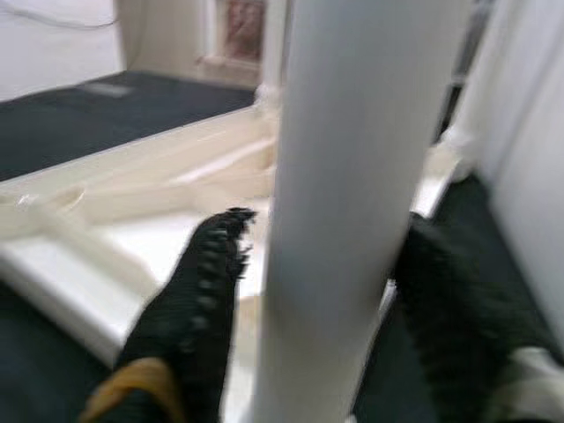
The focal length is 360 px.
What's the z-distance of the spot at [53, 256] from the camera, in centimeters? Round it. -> 25 centimeters
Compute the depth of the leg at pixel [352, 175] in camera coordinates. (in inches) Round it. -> 3 inches
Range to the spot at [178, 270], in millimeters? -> 73 millimeters
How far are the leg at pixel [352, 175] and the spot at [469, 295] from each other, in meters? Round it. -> 0.03 meters
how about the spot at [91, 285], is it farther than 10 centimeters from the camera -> yes
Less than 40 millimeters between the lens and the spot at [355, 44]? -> no
